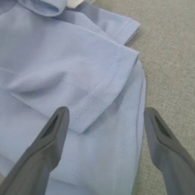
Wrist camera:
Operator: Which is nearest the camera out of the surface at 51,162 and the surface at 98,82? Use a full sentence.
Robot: Of the surface at 51,162 and the surface at 98,82, the camera is closer to the surface at 51,162.
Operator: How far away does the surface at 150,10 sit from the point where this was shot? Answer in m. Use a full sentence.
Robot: The camera depth at the surface at 150,10 is 0.246 m.
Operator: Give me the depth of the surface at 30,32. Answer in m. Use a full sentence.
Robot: The depth of the surface at 30,32 is 0.163 m.
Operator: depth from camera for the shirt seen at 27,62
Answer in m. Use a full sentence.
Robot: The shirt seen at 27,62 has a depth from the camera of 0.157 m.
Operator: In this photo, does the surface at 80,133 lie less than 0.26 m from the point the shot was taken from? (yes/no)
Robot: yes
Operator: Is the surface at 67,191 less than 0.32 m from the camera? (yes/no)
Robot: yes
